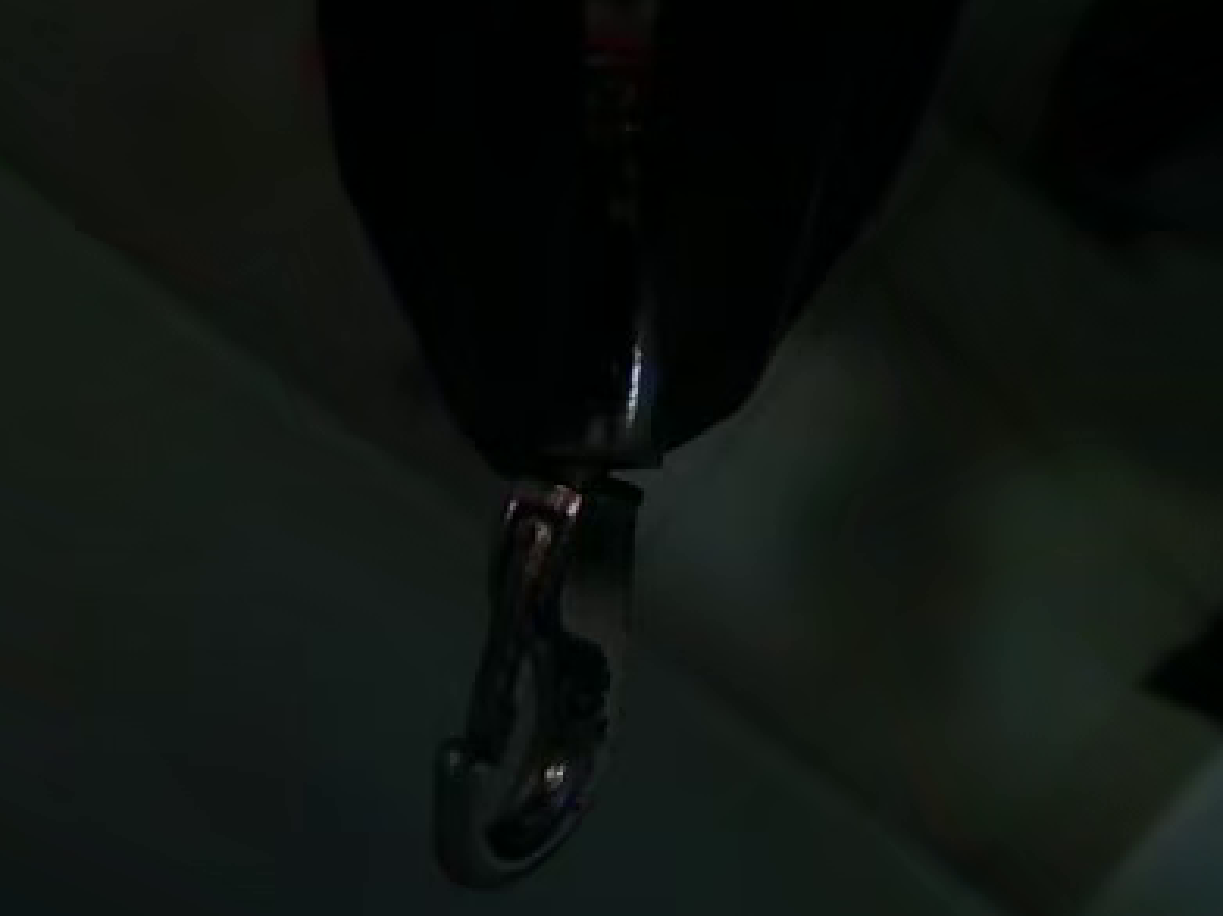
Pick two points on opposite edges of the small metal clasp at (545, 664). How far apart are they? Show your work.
Real size ≈ 3.3 cm
Endpoints: (486, 888), (593, 483)
Size in pixels = √((593 − 486)² + (888 − 483)²) = 419 px
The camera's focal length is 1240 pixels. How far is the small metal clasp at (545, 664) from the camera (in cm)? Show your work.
Distance = focal length × real size ÷ size in pixels = 1240 × 3.3 ÷ 419 = 9.8 cm
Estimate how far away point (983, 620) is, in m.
0.86
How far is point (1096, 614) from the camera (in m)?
0.87
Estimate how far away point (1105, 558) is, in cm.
85.4
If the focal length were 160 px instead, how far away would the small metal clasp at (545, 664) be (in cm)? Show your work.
Distance = focal length × real size ÷ size in pixels = 160 × 3.3 ÷ 419 = 1.3 cm
